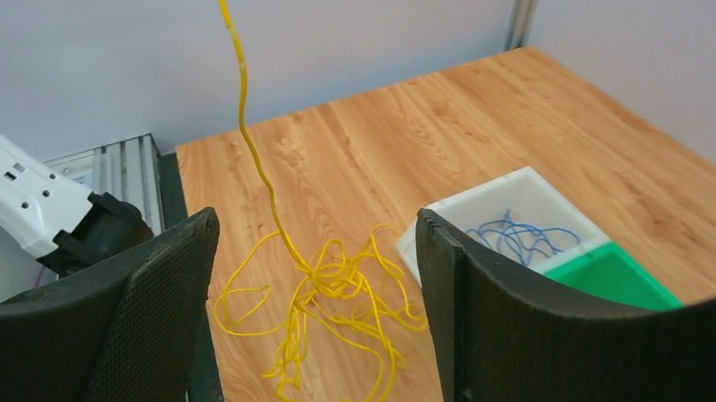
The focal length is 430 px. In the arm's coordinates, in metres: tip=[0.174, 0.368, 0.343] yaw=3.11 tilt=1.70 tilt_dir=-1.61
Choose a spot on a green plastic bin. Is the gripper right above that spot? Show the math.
Green plastic bin: at (605, 273)
Where the gripper would land: below the picture
Gap right in the picture ≈ 0.266 m
Gap up in the picture ≈ 0.148 m
Picture right, in the arm's axes = (cos(yaw), sin(yaw)) = (cos(3.11), sin(3.11)) = (-1.000, 0.032)
Picture up, in the arm's axes = (-sin(yaw), cos(yaw)) = (-0.032, -1.000)
Move = gap right × picture right + gap up × picture up = 0.266 × (-1.000, 0.032) + 0.148 × (-0.032, -1.000) = (-0.271, -0.139) m
Goal = tip + move = (0.174, 0.368) + (-0.271, -0.139) = (-0.097, 0.229) m
Length of the move = √((-0.271)² + (-0.139)²) = 0.305 m
Lined up (within 0.02 m)? 0.305 ≥ 0.02, so no
